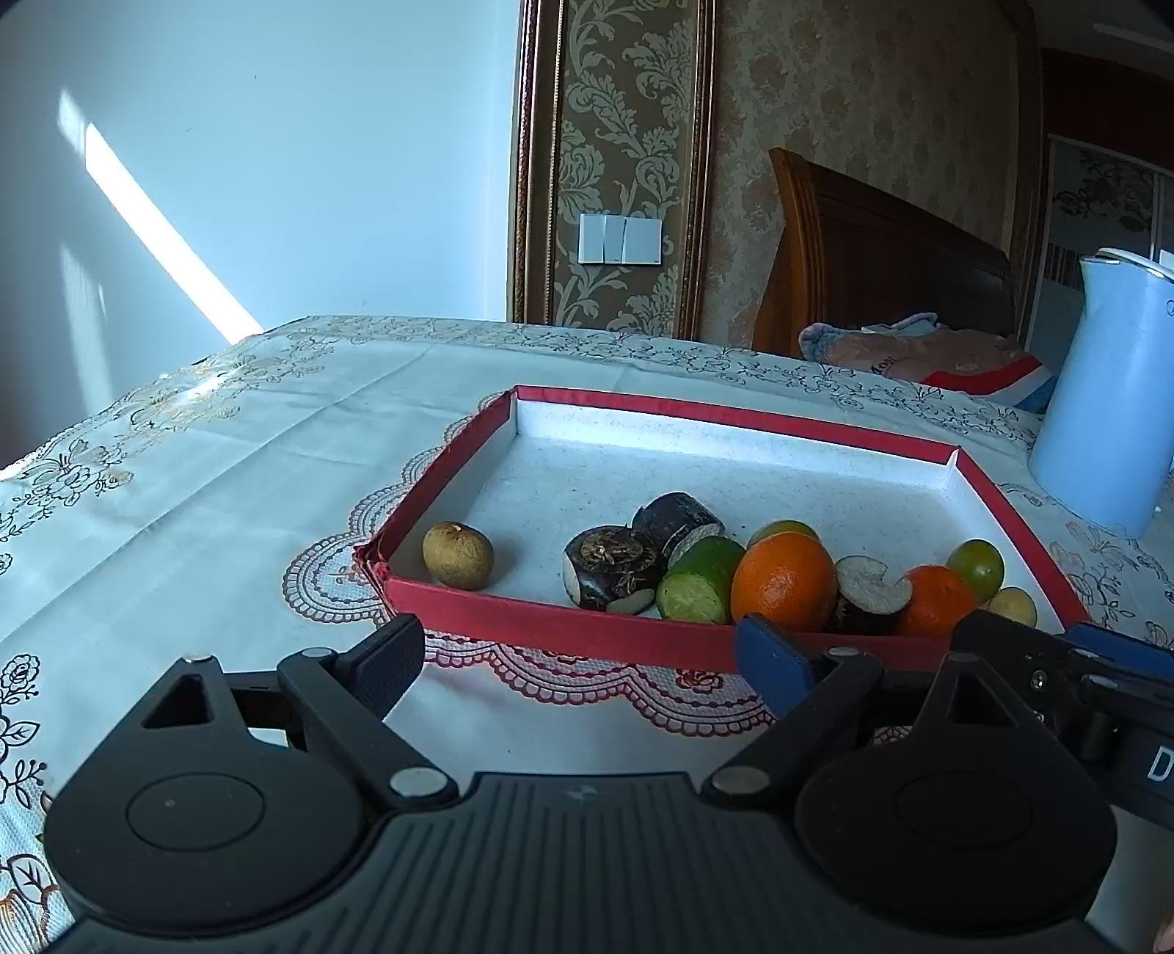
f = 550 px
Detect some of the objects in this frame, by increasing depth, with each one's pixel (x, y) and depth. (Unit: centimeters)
- orange fruit: [789, 579], 17.5 cm
- dark purple vegetable piece: [869, 603], 18.3 cm
- orange fruit: [941, 598], 18.9 cm
- green round fruit: [1012, 604], 19.2 cm
- green round fruit: [978, 562], 21.3 cm
- dark purple vegetable piece: [618, 569], 21.5 cm
- brown round fruit: [458, 555], 21.8 cm
- dark purple vegetable piece: [674, 521], 23.2 cm
- red and white tray: [537, 468], 32.7 cm
- white light switch: [614, 226], 90.2 cm
- white light switch: [591, 250], 90.4 cm
- white light switch: [642, 236], 93.5 cm
- wooden headboard: [852, 253], 115.5 cm
- folded blanket: [994, 368], 120.1 cm

